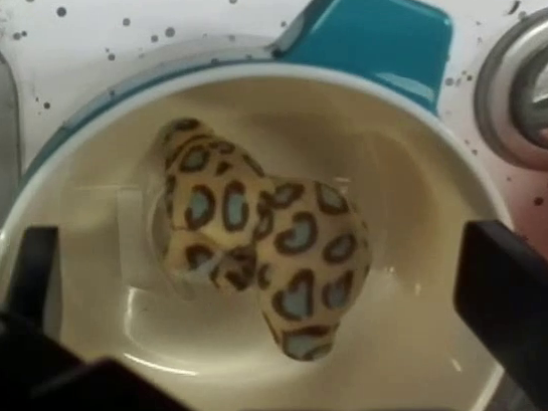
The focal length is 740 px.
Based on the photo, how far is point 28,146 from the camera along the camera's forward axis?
8.92 inches

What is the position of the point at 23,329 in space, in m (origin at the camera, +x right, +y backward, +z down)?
(-0.036, -0.105, 0.018)

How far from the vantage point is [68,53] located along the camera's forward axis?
0.22 meters

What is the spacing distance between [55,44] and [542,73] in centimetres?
14.4

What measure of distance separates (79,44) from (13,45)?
0.02 m

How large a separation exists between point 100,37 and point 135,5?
0.01m

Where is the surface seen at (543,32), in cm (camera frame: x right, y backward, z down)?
(7.8, -23.5, -5.2)

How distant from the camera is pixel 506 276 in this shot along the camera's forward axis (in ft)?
0.47

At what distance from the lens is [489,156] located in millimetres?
250

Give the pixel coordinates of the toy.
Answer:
(275,231)

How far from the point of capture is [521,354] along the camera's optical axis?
0.14 metres

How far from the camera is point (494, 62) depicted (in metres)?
0.23

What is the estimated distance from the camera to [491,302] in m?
0.15

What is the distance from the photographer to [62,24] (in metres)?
0.21

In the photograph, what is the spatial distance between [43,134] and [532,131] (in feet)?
0.49
